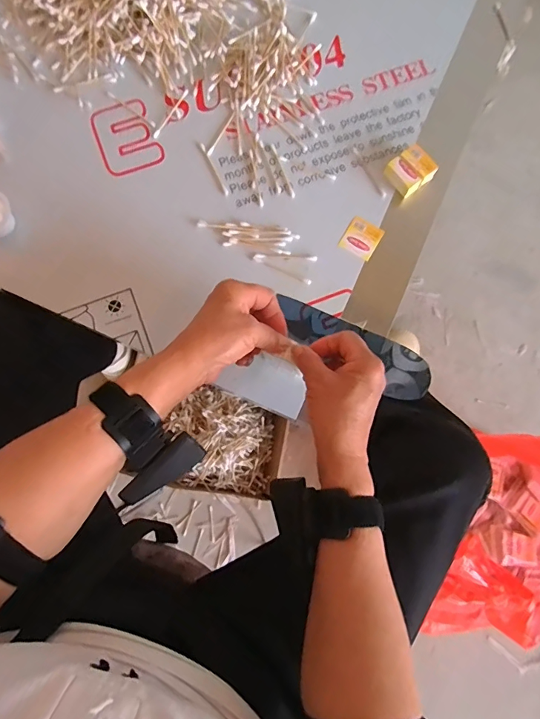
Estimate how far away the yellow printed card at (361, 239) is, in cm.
49.9
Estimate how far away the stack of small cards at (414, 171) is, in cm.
50.1
